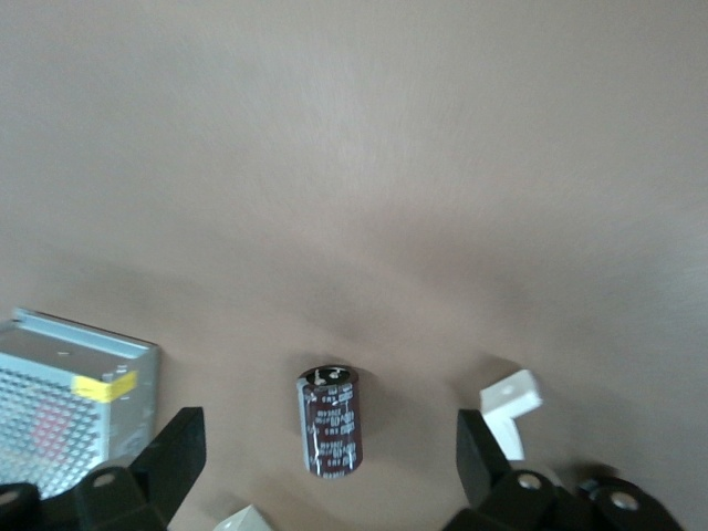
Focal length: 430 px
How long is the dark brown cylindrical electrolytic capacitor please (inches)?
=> 2.1 inches
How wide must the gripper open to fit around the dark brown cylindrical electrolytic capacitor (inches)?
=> 1.1 inches
